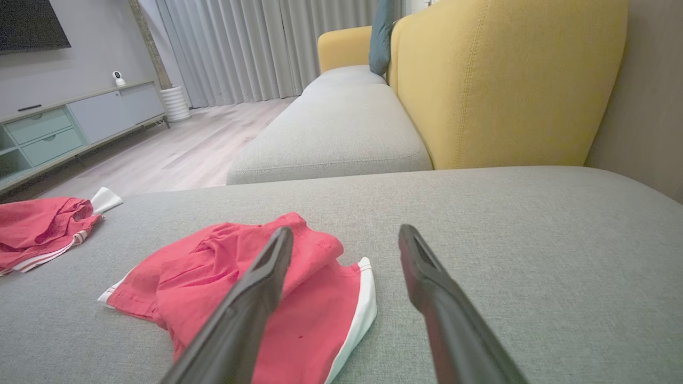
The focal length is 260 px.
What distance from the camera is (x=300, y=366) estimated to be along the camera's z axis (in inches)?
7.52

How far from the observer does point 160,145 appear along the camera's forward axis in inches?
90.90

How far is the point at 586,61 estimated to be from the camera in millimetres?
448

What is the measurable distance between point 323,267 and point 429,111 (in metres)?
0.636

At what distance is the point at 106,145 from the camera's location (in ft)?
8.395

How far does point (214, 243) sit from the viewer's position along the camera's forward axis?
220 mm

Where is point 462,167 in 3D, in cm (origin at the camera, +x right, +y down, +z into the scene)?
(27.6, -10.4, 59.6)

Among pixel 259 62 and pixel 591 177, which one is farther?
pixel 259 62

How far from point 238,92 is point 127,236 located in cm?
389.6

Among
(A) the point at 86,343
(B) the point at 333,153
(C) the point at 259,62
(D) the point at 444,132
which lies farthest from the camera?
(C) the point at 259,62

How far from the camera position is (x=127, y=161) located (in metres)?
2.043

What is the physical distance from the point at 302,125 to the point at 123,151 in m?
2.400

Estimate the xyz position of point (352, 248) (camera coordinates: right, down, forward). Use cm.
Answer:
(1.2, 4.2, 30.8)

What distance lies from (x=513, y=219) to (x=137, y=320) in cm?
44.1

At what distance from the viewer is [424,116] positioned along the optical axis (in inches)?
30.02

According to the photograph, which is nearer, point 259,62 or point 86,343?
point 86,343

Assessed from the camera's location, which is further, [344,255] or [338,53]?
[338,53]

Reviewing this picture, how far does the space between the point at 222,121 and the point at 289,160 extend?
2.630m

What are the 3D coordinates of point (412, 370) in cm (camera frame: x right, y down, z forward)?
(5.4, 12.0, 19.9)

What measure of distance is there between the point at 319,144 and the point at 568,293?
0.609 m

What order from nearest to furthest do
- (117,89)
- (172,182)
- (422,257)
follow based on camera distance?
(422,257) → (172,182) → (117,89)

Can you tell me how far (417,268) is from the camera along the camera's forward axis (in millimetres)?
85

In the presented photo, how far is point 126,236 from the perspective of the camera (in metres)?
0.398
